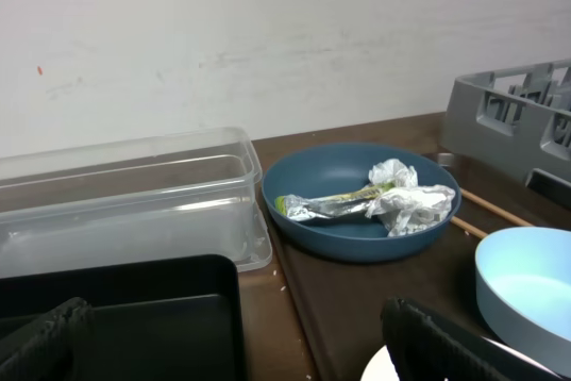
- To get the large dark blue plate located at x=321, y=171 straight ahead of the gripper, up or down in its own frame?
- Down.
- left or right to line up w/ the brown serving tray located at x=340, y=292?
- Right.
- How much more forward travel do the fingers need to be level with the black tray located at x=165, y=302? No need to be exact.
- 7 in.
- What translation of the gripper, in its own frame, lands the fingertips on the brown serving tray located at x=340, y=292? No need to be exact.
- 4 in to the right, 6 in down, 7 in forward.
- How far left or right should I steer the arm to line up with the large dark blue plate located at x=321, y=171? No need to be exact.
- 4 in to the right.
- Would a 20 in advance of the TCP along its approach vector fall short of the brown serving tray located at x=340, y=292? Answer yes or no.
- No.
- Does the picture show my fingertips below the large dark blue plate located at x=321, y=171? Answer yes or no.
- Yes.
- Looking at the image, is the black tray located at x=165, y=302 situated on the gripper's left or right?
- Left.
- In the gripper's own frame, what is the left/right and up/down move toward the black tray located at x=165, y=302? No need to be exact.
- 3 in to the left, 6 in down.
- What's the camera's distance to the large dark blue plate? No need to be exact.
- 18 in.
